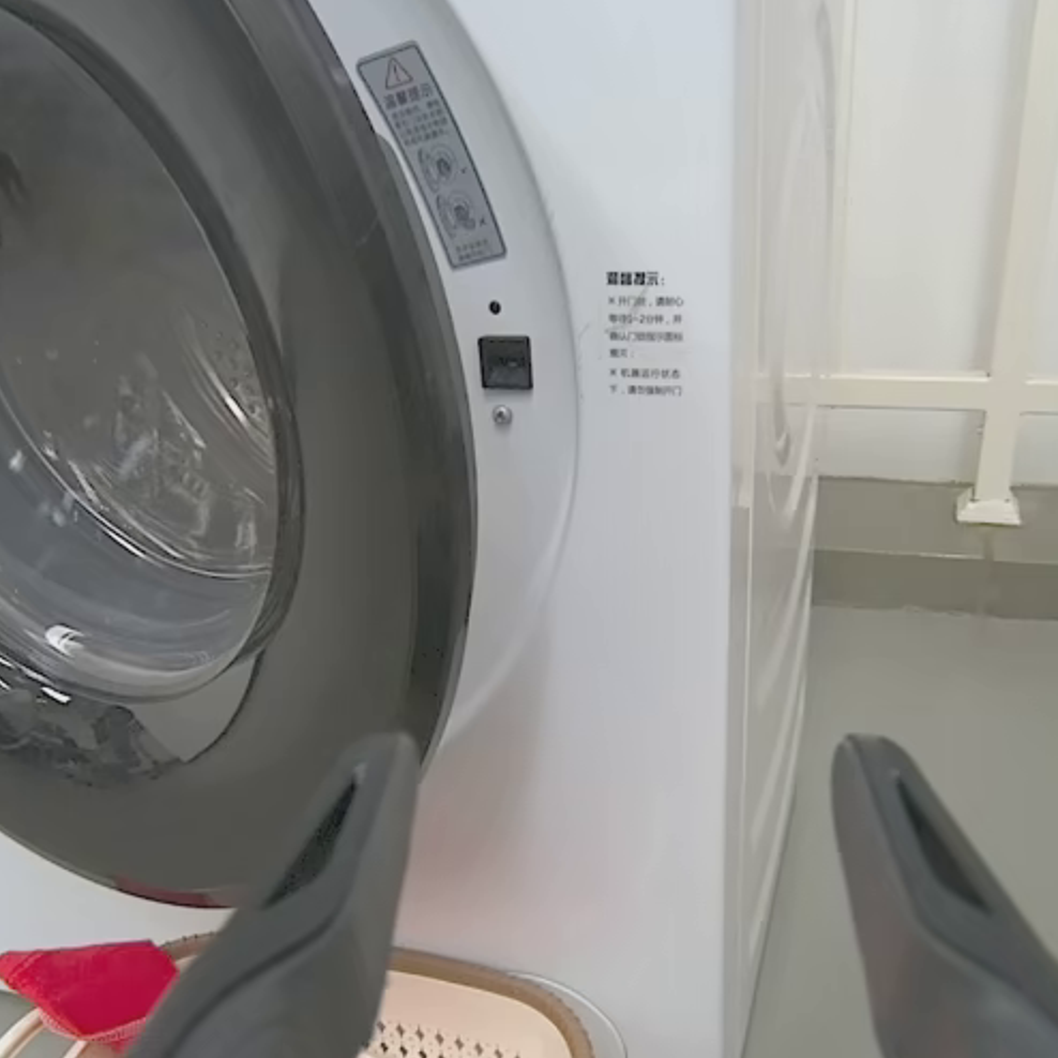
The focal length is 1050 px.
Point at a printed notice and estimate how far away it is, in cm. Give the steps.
Location: (643, 309)
Edges: (645, 270), (645, 397)
Apparent size = 397 - 270 = 127 px
Real size: about 4.6 cm
Distance = focal length * real size / apparent size = 1050 * 4.6 / 127 = 38.0 cm
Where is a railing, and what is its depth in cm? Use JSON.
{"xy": [1005, 395], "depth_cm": 124.1}
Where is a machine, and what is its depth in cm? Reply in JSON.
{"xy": [129, 320], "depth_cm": 49.8}
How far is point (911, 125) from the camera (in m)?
1.213
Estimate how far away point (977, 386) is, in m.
1.252
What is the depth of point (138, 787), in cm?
53.1
